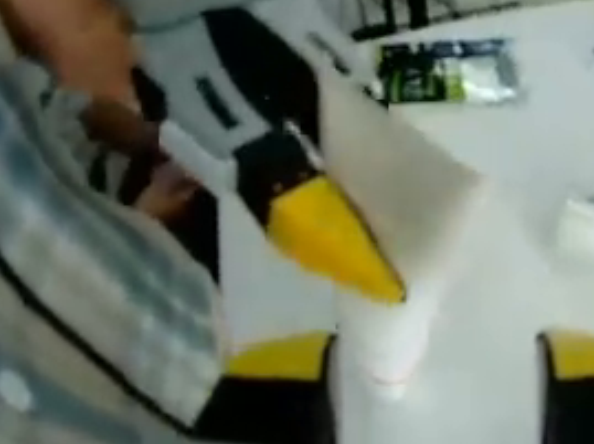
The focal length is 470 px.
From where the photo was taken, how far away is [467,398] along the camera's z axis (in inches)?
9.14

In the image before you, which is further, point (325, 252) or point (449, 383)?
point (449, 383)

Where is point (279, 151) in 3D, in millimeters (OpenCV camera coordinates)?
(-6, -22, 147)

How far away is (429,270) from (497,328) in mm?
149

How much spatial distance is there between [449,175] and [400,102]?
318 mm

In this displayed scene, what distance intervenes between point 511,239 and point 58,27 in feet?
0.978

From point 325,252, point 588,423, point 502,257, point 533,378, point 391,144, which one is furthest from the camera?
point 502,257

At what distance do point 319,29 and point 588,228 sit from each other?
0.198 metres

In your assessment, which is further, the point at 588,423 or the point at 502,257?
the point at 502,257

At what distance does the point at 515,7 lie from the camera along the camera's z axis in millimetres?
1786

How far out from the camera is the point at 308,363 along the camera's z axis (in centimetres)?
10.4

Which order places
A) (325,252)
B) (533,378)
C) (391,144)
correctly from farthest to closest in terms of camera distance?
(533,378) > (325,252) > (391,144)

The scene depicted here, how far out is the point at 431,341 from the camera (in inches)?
10.28

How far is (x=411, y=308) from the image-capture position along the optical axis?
0.154 m

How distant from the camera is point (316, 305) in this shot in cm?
29.9

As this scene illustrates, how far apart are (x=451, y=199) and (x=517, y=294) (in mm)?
185

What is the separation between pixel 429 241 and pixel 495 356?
0.159 metres

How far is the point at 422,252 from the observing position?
5.05 inches

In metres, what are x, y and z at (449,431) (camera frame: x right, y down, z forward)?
(0.073, 0.117, 0.224)

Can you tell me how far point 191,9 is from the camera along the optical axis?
0.515 ft

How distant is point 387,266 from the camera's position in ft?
0.460

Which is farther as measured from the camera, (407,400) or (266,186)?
(407,400)

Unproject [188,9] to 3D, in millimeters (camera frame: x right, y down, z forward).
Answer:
(-44, -75, 157)
